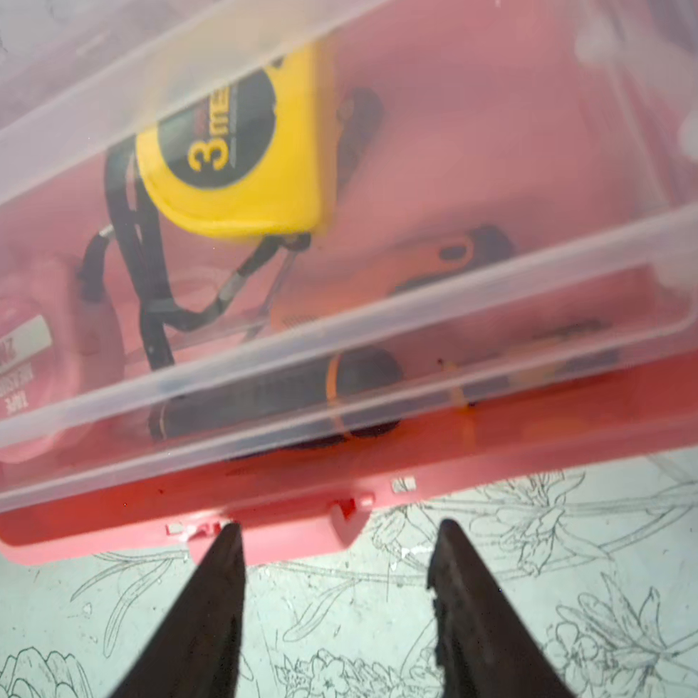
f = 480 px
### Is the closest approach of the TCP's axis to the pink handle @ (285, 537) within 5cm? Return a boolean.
True

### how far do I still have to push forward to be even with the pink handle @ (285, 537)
3.0cm

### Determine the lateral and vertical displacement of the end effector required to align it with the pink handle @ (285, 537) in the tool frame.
Left by 1.6cm, down by 3.5cm

